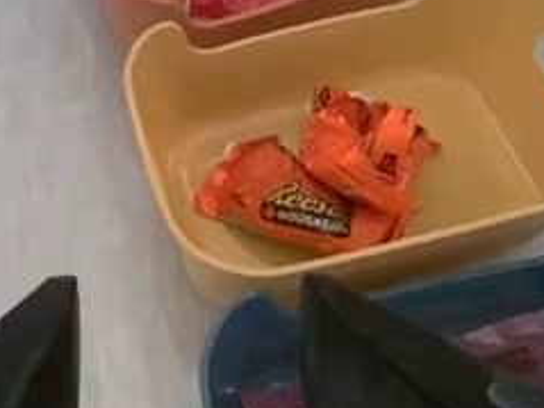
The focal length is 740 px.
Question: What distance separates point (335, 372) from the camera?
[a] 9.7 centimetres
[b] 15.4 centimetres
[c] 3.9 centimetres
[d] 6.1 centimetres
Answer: a

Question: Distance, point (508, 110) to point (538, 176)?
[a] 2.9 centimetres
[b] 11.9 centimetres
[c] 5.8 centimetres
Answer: a

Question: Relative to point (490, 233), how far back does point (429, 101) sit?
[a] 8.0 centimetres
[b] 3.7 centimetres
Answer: a

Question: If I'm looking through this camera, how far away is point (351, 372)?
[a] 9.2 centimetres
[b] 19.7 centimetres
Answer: a

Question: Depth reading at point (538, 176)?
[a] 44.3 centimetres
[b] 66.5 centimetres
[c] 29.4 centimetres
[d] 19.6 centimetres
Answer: c

